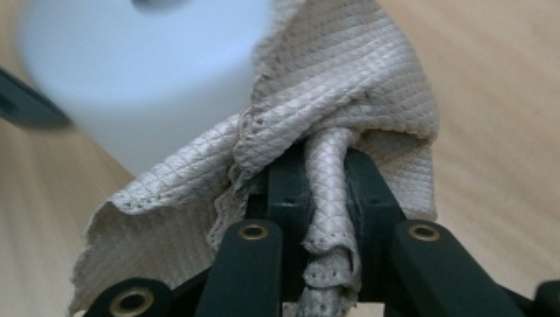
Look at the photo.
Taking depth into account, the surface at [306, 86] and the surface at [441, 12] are 20 cm apart.
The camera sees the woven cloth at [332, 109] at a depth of 9 cm.
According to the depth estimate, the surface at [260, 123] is 8 cm from the camera.
